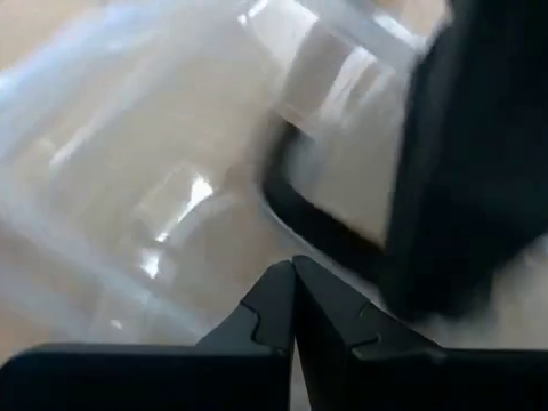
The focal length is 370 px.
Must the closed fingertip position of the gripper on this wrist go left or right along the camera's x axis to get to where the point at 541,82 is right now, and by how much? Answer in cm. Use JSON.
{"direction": "right", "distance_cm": 5.4}

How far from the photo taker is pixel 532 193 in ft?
0.307

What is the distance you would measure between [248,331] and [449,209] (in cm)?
6.8

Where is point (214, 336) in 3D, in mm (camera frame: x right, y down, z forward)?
(-10, 22, 61)

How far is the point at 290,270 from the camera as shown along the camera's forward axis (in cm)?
9.3

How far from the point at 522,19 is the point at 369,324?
0.069m

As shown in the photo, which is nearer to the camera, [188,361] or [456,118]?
[188,361]

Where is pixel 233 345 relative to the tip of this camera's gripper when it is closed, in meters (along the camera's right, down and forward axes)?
(-0.010, 0.002, -0.053)

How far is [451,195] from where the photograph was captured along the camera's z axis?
9.9cm

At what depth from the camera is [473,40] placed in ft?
0.270

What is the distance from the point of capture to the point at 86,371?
33 mm

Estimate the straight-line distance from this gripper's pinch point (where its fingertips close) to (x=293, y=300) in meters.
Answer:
0.029

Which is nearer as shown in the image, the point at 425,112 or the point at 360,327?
the point at 360,327

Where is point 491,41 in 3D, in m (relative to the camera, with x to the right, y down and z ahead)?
(0.046, -0.035, 0.081)

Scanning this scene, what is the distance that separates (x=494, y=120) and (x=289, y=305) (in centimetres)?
6.4

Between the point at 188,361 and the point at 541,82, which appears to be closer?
the point at 188,361

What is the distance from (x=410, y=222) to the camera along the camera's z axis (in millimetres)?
107

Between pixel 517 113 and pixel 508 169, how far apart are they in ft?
0.045

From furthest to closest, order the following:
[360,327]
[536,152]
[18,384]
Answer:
[536,152] > [360,327] > [18,384]

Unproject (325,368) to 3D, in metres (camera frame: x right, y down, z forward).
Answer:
(0.010, 0.031, 0.071)

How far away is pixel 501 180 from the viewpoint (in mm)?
94

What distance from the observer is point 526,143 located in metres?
0.089

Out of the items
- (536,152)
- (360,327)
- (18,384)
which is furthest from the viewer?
(536,152)

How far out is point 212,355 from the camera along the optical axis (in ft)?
0.111

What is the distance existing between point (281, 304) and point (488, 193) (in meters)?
0.062

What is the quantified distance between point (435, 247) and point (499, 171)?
1.03 inches
